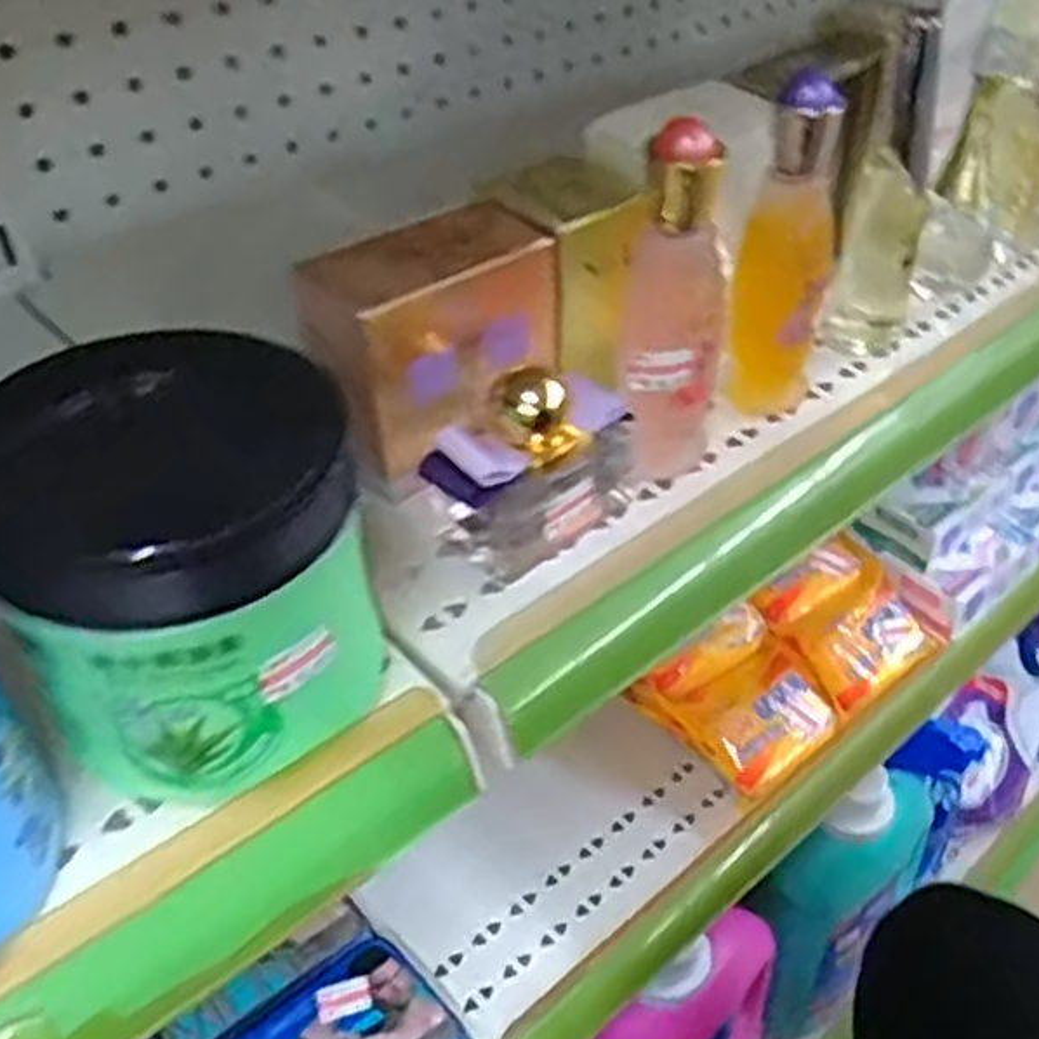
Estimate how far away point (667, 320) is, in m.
0.376
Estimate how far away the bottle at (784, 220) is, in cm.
43.3
